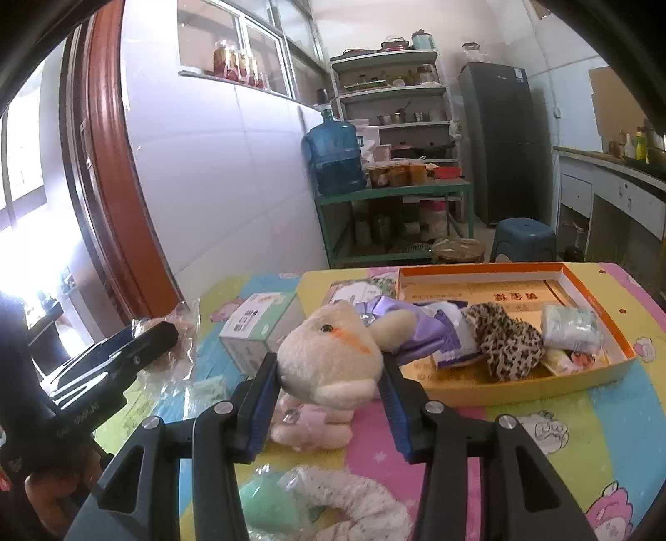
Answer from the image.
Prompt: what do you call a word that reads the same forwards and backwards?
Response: it's called a palindrome.

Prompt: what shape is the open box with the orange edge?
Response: it's rectangular with low sides.

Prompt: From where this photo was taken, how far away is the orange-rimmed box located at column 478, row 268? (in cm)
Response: 34 centimeters

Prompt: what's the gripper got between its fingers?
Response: it has a cream-colored plush toy between its fingers.

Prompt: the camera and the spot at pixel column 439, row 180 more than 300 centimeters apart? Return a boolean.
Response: false

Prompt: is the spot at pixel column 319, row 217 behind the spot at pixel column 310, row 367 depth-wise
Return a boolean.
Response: true

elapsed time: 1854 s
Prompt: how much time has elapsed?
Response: 1854 seconds have elapsed.

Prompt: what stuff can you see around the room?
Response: there's a colorful tablecloth, a plush toy, an open box, a big blue water jug, metal shelves, a dark fridge and a blue stool.

